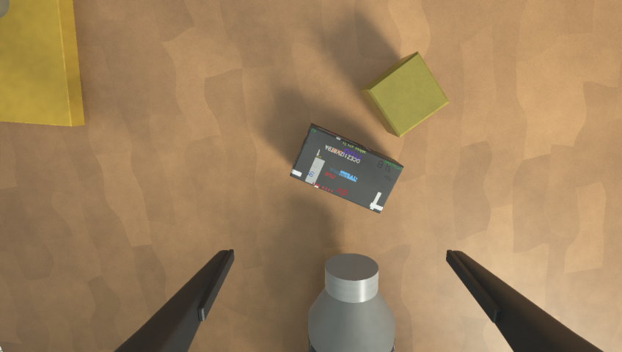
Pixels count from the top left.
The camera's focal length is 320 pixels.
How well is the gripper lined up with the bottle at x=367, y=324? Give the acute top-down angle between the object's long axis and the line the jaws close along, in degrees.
89
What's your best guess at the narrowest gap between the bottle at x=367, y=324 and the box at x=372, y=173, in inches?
1.2
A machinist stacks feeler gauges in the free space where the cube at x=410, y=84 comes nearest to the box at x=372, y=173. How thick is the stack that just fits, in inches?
0.5
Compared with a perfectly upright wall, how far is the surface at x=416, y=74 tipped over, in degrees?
90
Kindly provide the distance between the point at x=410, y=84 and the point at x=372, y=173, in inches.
1.9
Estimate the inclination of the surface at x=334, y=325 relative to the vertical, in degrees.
47
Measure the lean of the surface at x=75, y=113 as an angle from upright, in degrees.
0
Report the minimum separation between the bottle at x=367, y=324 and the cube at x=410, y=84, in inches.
2.9
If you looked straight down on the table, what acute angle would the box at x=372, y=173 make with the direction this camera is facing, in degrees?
68
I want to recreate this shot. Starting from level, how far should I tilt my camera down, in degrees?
76
